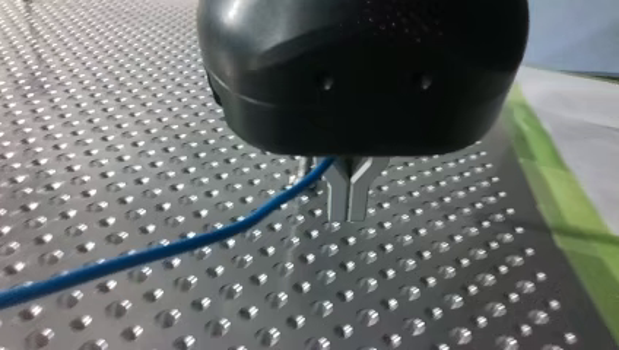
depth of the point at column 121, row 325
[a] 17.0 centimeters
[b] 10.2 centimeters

a

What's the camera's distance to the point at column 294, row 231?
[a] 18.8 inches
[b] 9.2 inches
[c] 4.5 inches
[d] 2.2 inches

b

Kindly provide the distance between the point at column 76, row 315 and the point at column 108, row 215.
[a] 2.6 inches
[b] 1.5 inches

a

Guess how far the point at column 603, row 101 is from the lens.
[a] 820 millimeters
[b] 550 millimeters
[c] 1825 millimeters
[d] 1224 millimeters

b

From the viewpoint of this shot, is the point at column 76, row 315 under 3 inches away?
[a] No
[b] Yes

a

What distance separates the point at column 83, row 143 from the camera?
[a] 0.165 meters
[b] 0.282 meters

b

